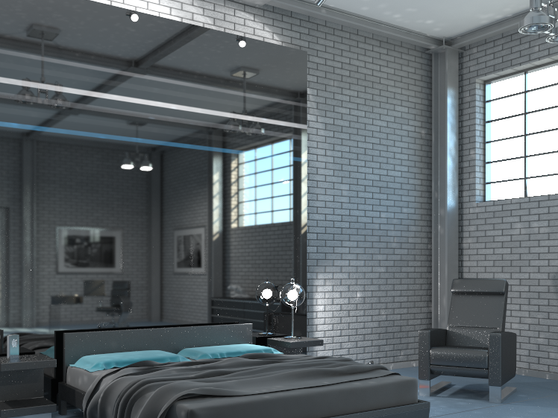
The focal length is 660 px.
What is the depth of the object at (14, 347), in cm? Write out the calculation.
Edge pixels: (13, 334), (13, 361)
Actual size ≈ 21.0 cm
Size in the image = 361 − 334 = 27 px
Depth = focal length × actual size / size in the image = 660 × 21.0 / 27 = 513.3 cm
